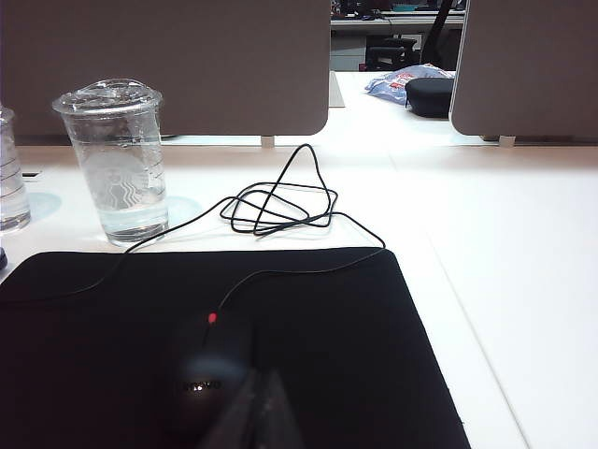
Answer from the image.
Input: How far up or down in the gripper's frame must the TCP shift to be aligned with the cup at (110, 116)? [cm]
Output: 3.5 centimeters down
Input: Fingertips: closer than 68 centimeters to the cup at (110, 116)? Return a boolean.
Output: True
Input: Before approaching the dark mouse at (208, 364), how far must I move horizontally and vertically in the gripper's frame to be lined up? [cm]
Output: 5.2 centimeters left, 12.9 centimeters down
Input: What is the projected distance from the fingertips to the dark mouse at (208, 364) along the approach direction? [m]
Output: Approx. 0.115 meters
